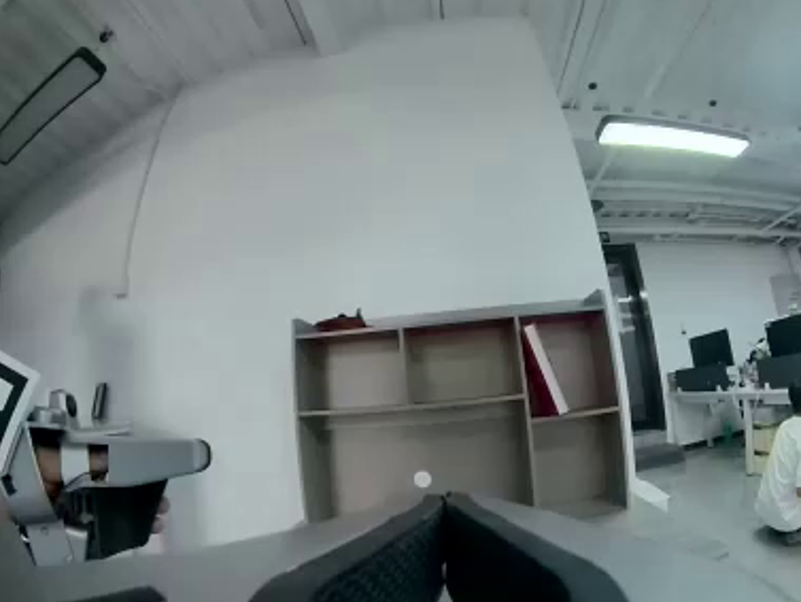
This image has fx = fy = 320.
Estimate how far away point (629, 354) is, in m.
3.73
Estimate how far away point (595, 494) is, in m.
0.87
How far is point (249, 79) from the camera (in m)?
1.25
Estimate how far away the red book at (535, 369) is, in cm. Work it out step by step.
Real size ≈ 21.1 cm
Edge pixels: (522, 337), (553, 414)
Apparent size = √((553 - 522)² + (414 - 337)²) = 83 px
Depth = focal length × real size / apparent size = 320 × 21.1 / 83 = 81.3 cm
